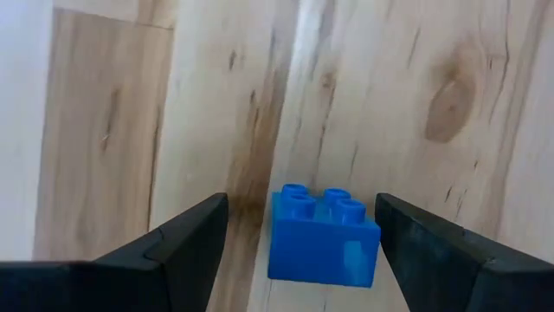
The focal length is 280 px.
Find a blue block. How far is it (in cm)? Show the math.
Location: (325, 237)
Edges: (272, 230), (378, 240)
Span in the image = sqrt((378 - 272)^2 + (240 - 230)^2) = 106 px
Actual span ≈ 2.9 cm
Distance from the camera = focal length * actual span / span in the image = 280 * 2.9 / 106 = 7.7 cm
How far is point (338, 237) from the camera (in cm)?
7.7
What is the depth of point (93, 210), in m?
0.102
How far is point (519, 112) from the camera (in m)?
0.104
